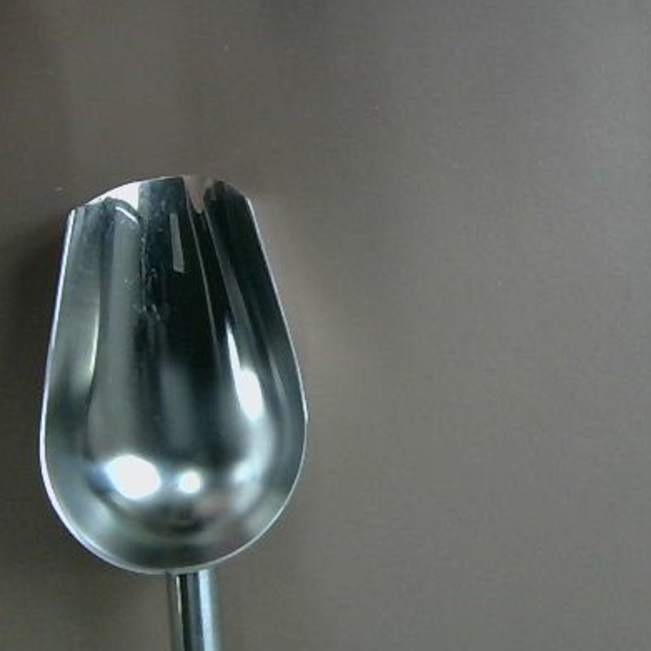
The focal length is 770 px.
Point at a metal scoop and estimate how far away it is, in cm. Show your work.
Location: (172, 385)
Edges: (166, 576), (184, 177)
Size in pixels = √((184 − 166)² + (576 − 177)²) = 399 px
Physical size ≈ 15.3 cm
Depth = focal length × physical size ÷ size in pixels = 770 × 15.3 ÷ 399 = 29.5 cm
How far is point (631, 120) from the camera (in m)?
0.324
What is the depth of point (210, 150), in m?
0.317
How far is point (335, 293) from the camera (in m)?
0.323
